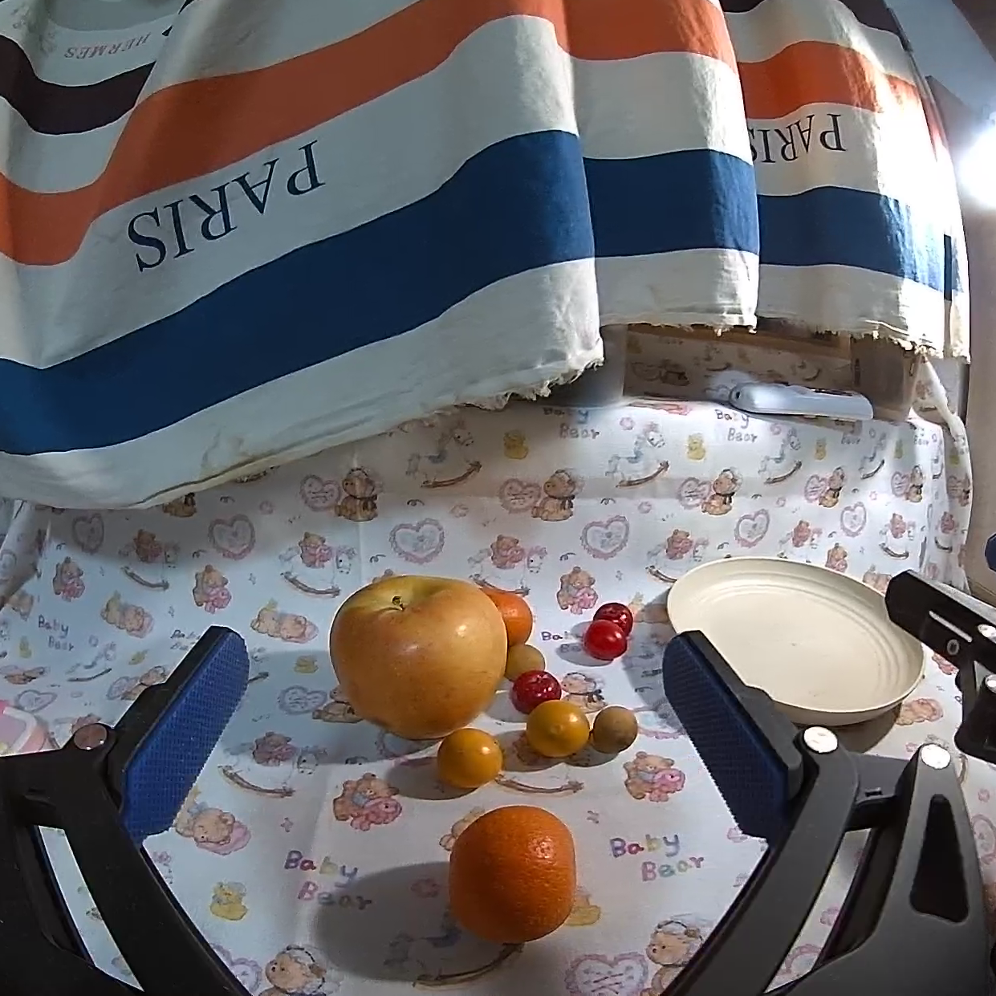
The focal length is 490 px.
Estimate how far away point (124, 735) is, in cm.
6.2
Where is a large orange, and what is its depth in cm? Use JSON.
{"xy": [518, 624], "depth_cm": 27.8}
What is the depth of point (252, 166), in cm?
22.0
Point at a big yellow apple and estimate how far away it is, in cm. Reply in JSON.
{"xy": [416, 646], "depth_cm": 19.4}
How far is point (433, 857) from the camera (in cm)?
15.4
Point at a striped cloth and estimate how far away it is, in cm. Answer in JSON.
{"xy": [193, 218], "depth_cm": 22.3}
